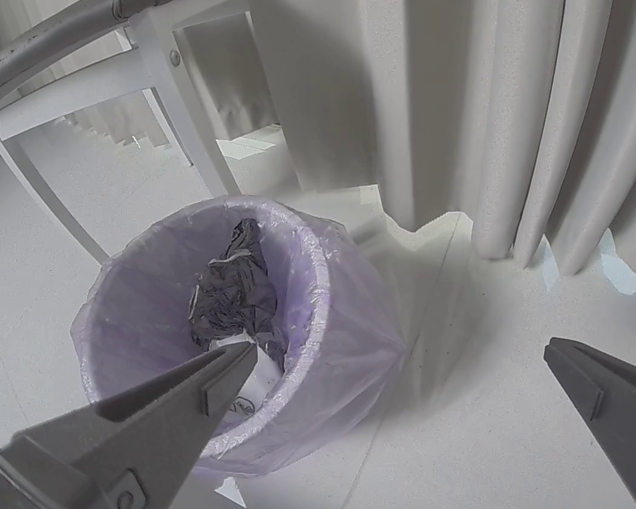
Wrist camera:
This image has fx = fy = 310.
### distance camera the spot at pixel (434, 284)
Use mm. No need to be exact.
It's about 469 mm away.

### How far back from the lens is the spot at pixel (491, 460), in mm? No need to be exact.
312 mm or so.

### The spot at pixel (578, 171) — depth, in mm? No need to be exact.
Looks like 291 mm.

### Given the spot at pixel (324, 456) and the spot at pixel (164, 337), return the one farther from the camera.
The spot at pixel (324, 456) is deeper.

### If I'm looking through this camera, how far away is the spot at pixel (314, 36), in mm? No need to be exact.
Its depth is about 371 mm.

